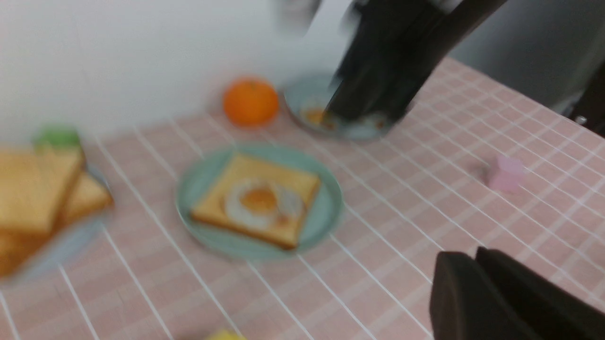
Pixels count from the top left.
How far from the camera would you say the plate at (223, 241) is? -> 44.0 cm
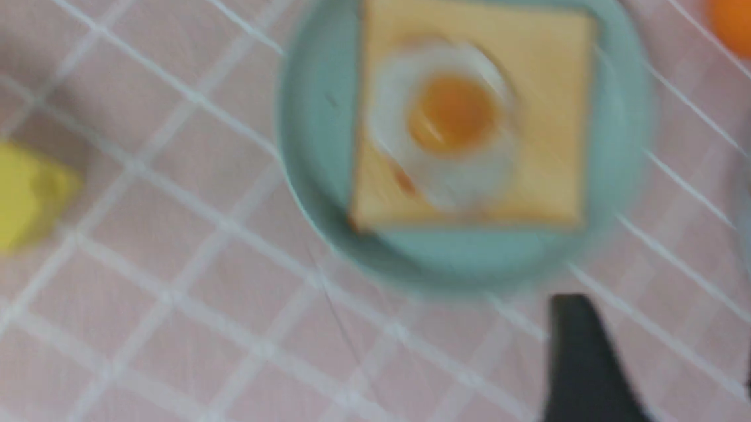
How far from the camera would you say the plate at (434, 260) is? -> 30.5 cm
